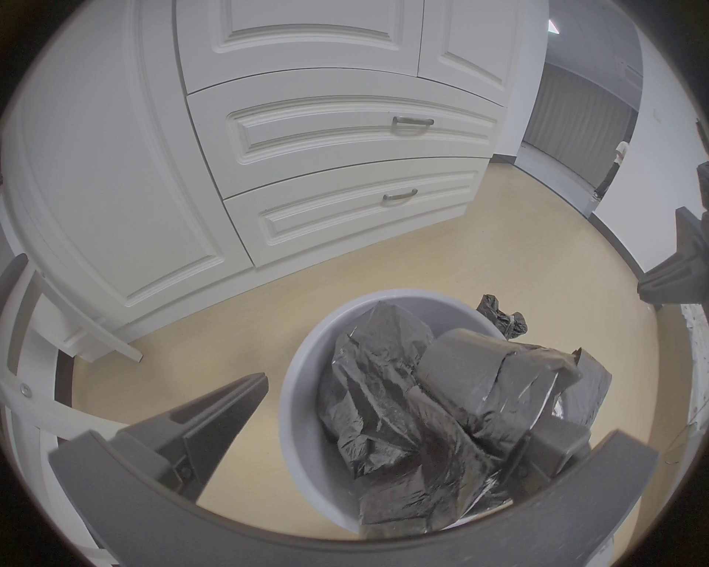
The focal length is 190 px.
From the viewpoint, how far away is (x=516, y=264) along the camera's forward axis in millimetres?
566

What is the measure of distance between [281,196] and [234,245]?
14.4 centimetres

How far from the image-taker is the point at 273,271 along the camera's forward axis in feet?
1.567

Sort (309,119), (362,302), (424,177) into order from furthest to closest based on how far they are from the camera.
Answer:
(424,177) → (309,119) → (362,302)

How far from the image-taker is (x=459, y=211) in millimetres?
684

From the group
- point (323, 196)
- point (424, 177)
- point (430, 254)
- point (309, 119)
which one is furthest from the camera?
point (430, 254)

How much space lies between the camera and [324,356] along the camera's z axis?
7.12 inches

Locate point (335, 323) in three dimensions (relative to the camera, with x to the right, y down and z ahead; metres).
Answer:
(-0.017, 0.038, 0.180)

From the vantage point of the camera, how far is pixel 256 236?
1.218 feet

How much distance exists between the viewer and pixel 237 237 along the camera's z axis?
1.152 feet

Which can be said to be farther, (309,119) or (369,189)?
(369,189)

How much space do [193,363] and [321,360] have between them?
41.3 centimetres

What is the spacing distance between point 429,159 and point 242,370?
0.673 meters

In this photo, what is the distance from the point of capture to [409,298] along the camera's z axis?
20.2 cm

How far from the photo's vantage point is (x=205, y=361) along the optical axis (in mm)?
363

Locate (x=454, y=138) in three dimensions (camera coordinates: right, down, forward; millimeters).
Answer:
(265, -383, 390)

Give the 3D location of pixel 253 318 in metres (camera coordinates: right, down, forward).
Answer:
(-0.246, 0.084, 0.439)

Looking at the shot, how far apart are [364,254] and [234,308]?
1.289ft

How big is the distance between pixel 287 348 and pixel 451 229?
0.680 m

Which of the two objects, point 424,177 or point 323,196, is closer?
point 323,196

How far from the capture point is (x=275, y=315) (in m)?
0.444

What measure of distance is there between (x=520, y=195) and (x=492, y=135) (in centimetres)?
90.5

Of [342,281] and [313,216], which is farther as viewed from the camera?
[342,281]
